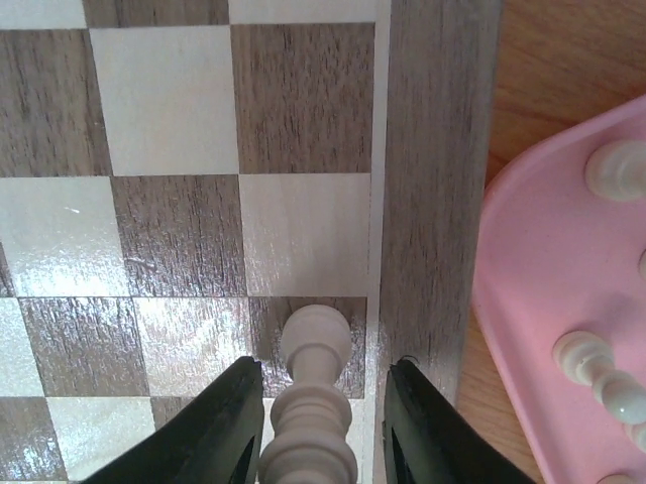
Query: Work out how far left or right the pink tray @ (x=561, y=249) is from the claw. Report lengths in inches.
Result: 2.7 inches to the right
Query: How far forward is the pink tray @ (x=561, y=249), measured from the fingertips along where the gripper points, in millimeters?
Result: 33 millimeters
